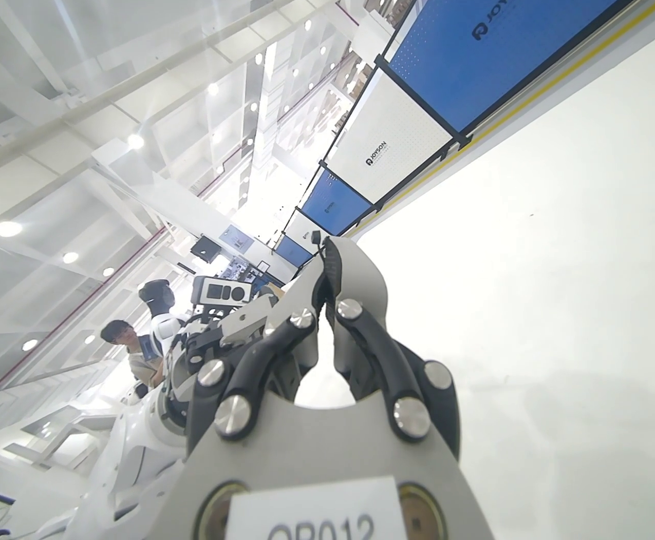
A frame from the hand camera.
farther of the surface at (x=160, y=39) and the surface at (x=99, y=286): the surface at (x=99, y=286)
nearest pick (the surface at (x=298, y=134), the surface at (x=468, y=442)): the surface at (x=468, y=442)
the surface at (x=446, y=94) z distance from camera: 1.83 m
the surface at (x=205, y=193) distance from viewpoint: 5.40 m
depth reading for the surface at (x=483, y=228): 0.30 m
